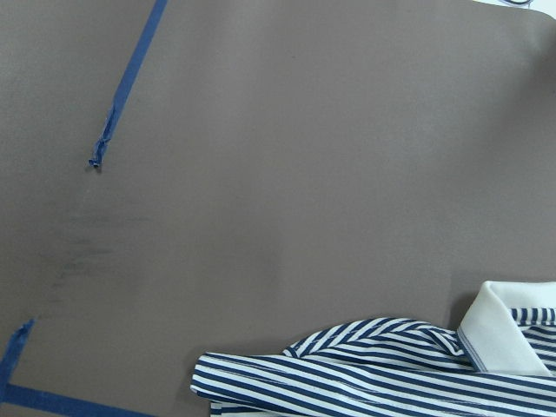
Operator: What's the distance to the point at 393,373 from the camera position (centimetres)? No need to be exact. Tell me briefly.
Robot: The camera is separated from the point at 393,373 by 25 cm.
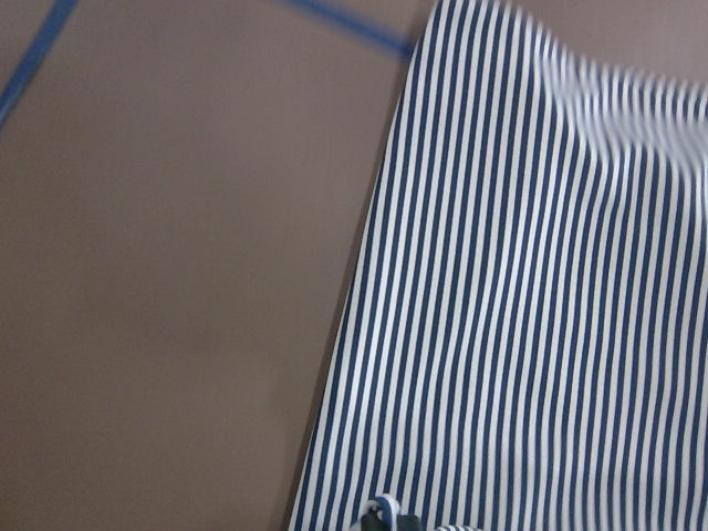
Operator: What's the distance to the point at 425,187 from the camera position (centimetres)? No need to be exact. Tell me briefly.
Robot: The camera is separated from the point at 425,187 by 26 cm.
